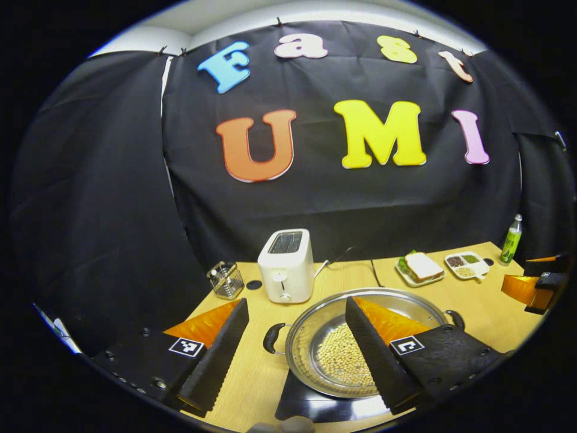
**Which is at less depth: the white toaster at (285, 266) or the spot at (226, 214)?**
The white toaster at (285, 266).

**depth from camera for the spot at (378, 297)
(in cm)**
Around 31.5 centimetres.

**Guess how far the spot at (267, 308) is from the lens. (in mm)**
Around 451 millimetres.

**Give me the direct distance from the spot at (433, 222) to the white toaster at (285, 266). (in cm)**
Around 63.0 centimetres.

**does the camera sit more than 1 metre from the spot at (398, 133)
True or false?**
False.

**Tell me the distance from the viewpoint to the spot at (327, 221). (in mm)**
Around 691 millimetres.

